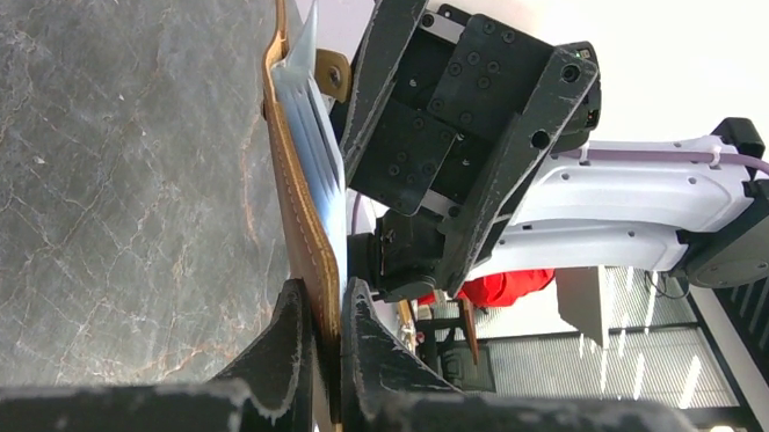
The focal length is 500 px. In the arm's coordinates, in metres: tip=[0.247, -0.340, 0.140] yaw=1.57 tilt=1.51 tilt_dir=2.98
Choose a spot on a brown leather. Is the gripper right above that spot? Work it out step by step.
Brown leather: pixel (323, 266)
Spot straight below the gripper: (4, 339)
Gap right in the image ≈ -0.036 m (as if seen from straight overhead; perspective puts the point's pixel right of the landing spot)
Gap up in the image ≈ -0.010 m (as if seen from straight overhead; perspective puts the point's pixel above the landing spot)
Image right, in the arm's axes = (cos(yaw), sin(yaw)) = (cos(1.57), sin(1.57)) = (0.001, 1.000)
Image up, in the arm's axes = (-sin(yaw), cos(yaw)) = (-1.000, 0.001)
Move = gap right × image right + gap up × image up = -0.036 × (0.001, 1.000) + (-0.010) × (-1.000, 0.001) = (0.010, -0.036) m
Goal = tip + move = (0.247, -0.340) + (0.010, -0.036) = (0.257, -0.376) m
Distance to move = √(0.010² + (-0.036)²) = 0.037 m
Lined up (within 0.02 m)? 0.037 ≥ 0.02, so no
